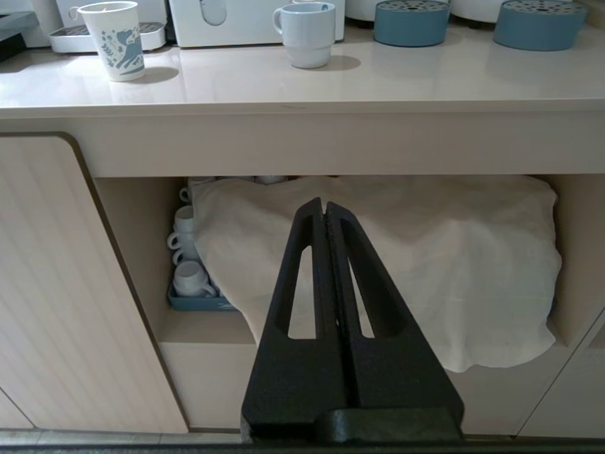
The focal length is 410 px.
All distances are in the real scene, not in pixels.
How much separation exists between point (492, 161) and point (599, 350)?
0.53 m

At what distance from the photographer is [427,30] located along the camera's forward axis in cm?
66.5

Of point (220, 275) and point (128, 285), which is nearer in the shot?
point (128, 285)

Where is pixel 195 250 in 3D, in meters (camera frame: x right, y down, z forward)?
(-0.231, 0.048, 0.884)

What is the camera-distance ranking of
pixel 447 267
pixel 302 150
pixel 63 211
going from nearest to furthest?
pixel 302 150, pixel 63 211, pixel 447 267

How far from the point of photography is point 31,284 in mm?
704

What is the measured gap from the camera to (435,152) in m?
0.55

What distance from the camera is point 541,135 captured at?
0.53 m

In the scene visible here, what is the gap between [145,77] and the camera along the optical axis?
58.7 centimetres

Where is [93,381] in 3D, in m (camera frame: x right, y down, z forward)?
(-0.463, 0.341, 0.895)

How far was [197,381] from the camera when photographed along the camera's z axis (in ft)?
2.99

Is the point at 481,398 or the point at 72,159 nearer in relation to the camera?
the point at 72,159

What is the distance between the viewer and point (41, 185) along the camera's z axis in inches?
22.62

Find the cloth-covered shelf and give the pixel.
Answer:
(389, 264)

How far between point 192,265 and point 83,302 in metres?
0.22

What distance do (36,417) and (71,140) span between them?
853mm

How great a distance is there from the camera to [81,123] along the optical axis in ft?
1.73

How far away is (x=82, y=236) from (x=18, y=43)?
0.37 m
